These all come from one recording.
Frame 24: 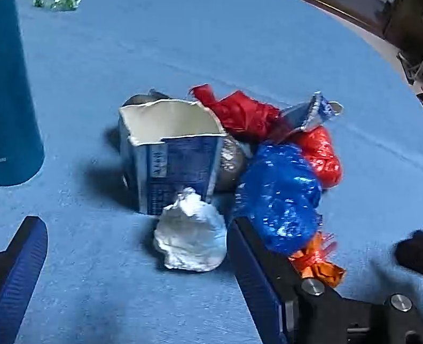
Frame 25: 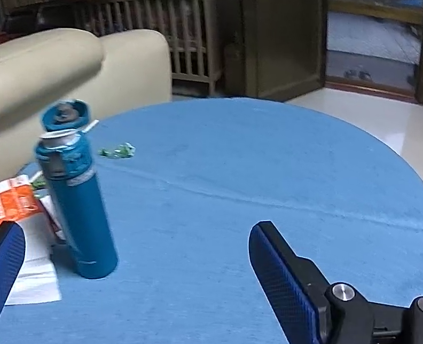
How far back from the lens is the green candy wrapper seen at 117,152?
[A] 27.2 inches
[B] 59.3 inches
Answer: [A]
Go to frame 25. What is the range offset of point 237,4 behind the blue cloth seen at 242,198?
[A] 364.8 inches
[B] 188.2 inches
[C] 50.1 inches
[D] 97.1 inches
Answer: [C]
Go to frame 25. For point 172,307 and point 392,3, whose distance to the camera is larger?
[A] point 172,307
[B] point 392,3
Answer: [B]
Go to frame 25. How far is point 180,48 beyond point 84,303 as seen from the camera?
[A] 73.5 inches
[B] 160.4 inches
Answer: [A]
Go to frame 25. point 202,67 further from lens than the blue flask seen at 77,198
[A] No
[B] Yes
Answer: [B]
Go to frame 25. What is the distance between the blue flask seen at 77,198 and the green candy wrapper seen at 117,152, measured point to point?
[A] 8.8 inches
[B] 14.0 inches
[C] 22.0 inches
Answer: [B]
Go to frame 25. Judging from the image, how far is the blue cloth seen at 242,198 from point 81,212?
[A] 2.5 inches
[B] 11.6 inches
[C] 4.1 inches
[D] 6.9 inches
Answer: [B]
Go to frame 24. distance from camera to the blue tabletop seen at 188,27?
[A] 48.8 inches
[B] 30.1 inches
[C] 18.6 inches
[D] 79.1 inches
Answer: [C]
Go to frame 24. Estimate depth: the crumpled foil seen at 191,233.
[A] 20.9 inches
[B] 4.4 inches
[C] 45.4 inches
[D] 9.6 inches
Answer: [D]
